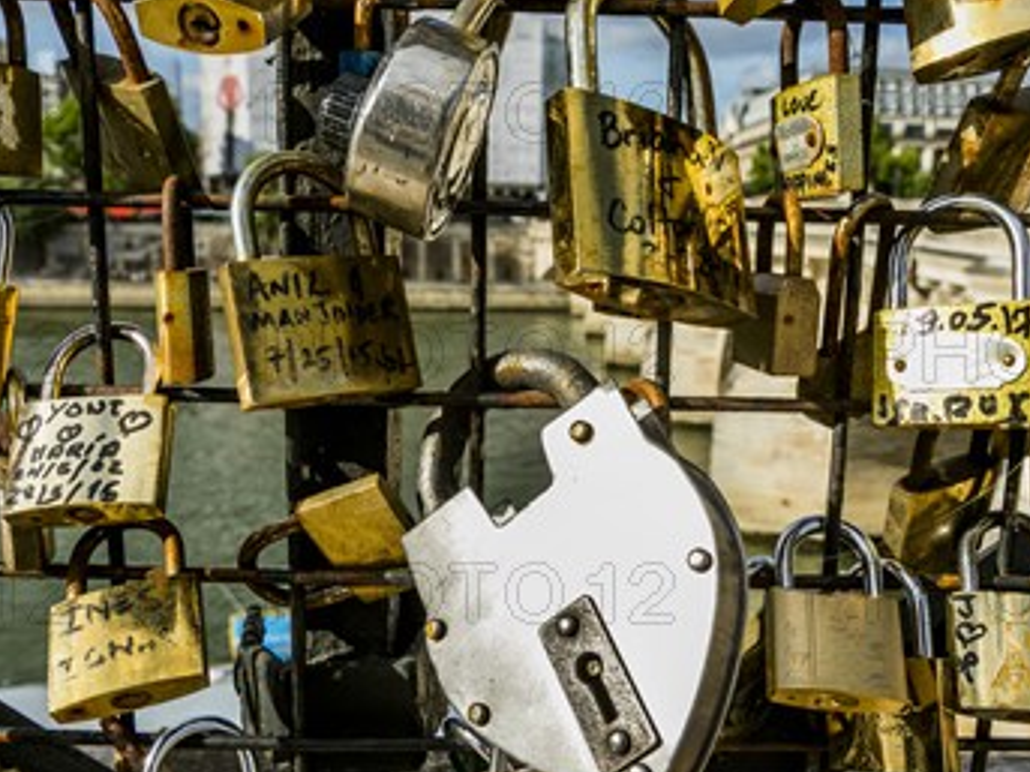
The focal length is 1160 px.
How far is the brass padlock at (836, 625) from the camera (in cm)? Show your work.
Edges: (836, 522), (836, 712)
Actual size ≈ 5.6 cm
Size in pixels = 712 − 522 = 190 px
Distance = focal length × actual size / size in pixels = 1160 × 5.6 / 190 = 34.2 cm
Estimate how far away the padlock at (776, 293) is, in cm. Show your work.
Edges: (787, 188), (769, 375)
Actual size ≈ 5.7 cm
Size in pixels = √((787 − 769)² + (375 − 188)²) = 188 px
Distance = focal length × actual size / size in pixels = 1160 × 5.7 / 188 = 35.2 cm
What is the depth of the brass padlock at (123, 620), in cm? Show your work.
Edges: (104, 528), (104, 719)
Actual size ≈ 5.6 cm
Size in pixels = 719 − 528 = 191 px
Distance = focal length × actual size / size in pixels = 1160 × 5.6 / 191 = 34.0 cm
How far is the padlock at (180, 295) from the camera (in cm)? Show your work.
Edges: (175, 176), (187, 388)
Actual size ≈ 5.9 cm
Size in pixels = √((187 − 175)² + (388 − 176)²) = 212 px
Distance = focal length × actual size / size in pixels = 1160 × 5.9 / 212 = 32.3 cm
